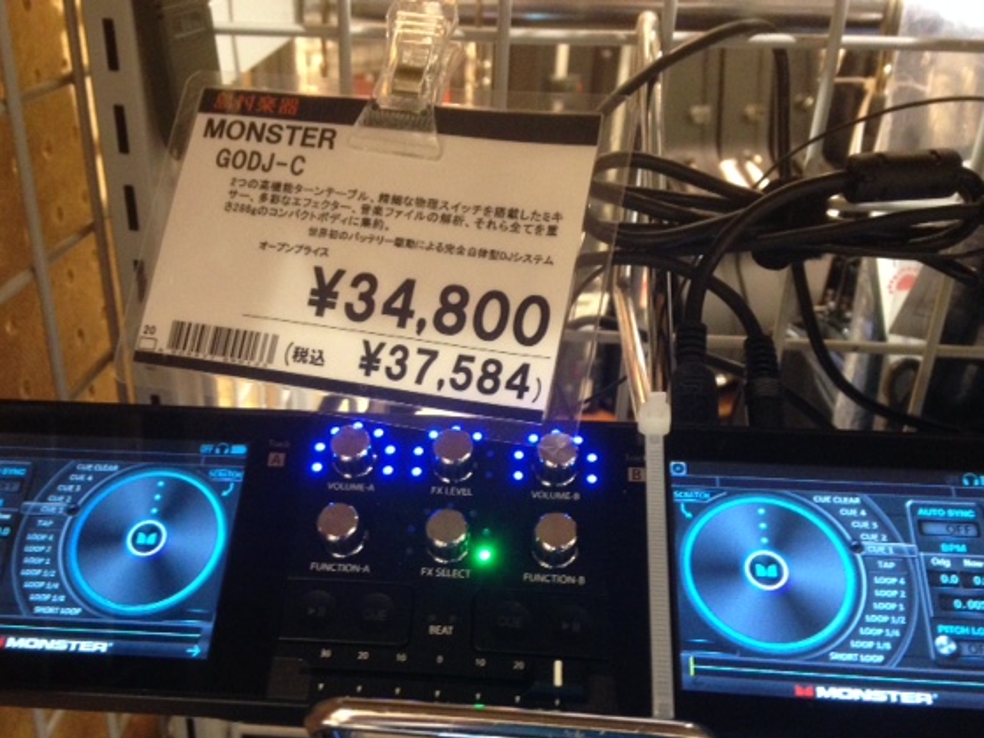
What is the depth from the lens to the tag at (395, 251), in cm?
25.9
